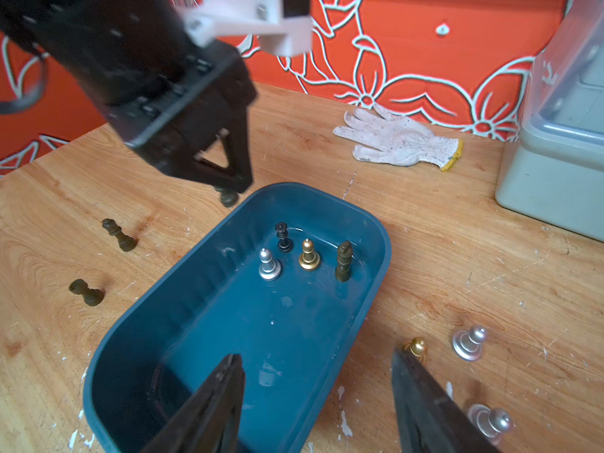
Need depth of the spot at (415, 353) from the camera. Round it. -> 0.21 meters
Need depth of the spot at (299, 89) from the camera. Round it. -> 0.64 meters
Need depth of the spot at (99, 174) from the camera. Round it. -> 0.46 meters
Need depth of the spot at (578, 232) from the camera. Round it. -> 0.29 meters
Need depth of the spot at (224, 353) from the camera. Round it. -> 0.25 meters
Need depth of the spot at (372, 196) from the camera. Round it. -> 0.37 meters
